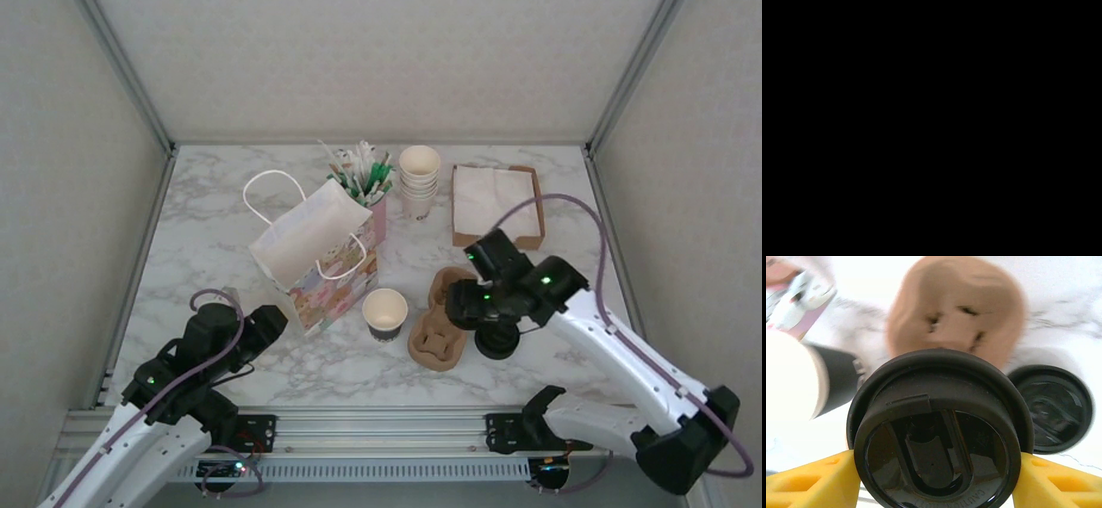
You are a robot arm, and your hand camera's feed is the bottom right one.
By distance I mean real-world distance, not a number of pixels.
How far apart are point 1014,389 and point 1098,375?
0.190 m

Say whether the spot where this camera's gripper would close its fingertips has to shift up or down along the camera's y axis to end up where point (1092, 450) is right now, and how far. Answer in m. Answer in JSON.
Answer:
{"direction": "down", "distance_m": 0.038}

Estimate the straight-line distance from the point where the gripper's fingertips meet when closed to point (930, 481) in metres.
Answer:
0.009

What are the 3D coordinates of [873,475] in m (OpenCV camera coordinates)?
(-0.026, 0.039, 0.088)

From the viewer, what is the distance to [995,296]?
165mm

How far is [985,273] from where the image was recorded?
0.534ft

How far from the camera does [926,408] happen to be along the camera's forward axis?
0.240 ft

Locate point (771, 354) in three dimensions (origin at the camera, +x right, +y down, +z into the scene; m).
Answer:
(-0.137, -0.024, 0.173)

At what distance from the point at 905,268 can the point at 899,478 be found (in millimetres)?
245

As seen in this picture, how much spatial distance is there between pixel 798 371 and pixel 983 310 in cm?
16.8

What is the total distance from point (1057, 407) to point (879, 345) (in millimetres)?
214

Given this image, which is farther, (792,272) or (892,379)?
(792,272)

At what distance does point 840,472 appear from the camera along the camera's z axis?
73mm

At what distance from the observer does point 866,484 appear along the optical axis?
0.088 meters

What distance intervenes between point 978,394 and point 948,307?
0.149m

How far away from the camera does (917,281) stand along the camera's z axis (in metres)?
0.177

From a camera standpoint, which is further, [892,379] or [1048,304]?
[1048,304]

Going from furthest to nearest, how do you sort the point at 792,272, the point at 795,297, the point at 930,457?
the point at 795,297 → the point at 792,272 → the point at 930,457

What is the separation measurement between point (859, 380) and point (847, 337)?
71 millimetres

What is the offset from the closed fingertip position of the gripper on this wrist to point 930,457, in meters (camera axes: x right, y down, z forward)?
(-0.002, -0.006, -0.009)

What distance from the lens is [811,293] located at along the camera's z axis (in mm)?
245

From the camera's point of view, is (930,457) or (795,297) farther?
(795,297)

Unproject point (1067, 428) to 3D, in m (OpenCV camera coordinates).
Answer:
(0.126, 0.042, 0.193)

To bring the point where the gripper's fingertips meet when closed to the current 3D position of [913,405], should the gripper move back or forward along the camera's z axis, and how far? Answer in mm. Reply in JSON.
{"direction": "back", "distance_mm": 20}

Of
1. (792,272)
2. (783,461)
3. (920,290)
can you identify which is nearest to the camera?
(920,290)

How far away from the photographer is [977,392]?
0.079 m

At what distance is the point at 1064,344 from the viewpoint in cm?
22.2
